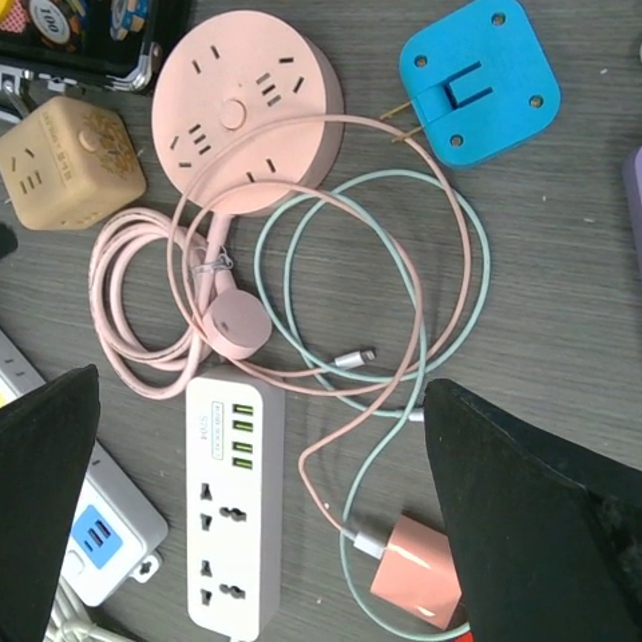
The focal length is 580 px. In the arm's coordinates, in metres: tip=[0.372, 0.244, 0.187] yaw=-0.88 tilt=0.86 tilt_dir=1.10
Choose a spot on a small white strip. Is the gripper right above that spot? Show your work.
Small white strip: pixel (236, 508)
Spot straight below the gripper: (402, 323)
Offset right in the picture: about -0.088 m
Offset up in the picture: about -0.109 m
Picture right, in the arm's axes = (cos(yaw), sin(yaw)) = (cos(-0.88), sin(-0.88)) = (0.637, -0.771)
Picture up, in the arm's axes = (-sin(yaw), cos(yaw)) = (0.771, 0.637)
Move = offset right * picture right + offset up * picture up = -0.088 * (0.637, -0.771) + (-0.109) * (0.771, 0.637) = (-0.140, -0.002) m
New position = tip + move = (0.372, 0.244) + (-0.140, -0.002) = (0.232, 0.242) m
Length of the move = sqrt((-0.140)^2 + (-0.002)^2) = 0.140 m
Lined up (within 0.02 m)? 0.140 >= 0.02, so no
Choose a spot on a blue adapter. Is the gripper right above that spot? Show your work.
Blue adapter: pixel (475, 80)
Spot straight below the gripper: (402, 323)
Offset right in the picture: about 0.035 m
Offset up in the picture: about 0.113 m
Picture right, in the arm's axes = (cos(yaw), sin(yaw)) = (cos(-0.88), sin(-0.88)) = (0.637, -0.771)
Picture up, in the arm's axes = (-sin(yaw), cos(yaw)) = (0.771, 0.637)
Move = offset right * picture right + offset up * picture up = 0.035 * (0.637, -0.771) + 0.113 * (0.771, 0.637) = (0.109, 0.045) m
New position = tip + move = (0.372, 0.244) + (0.109, 0.045) = (0.481, 0.289) m
Length of the move = sqrt(0.109^2 + 0.045^2) = 0.118 m
Lined up (within 0.02 m)? 0.118 >= 0.02, so no
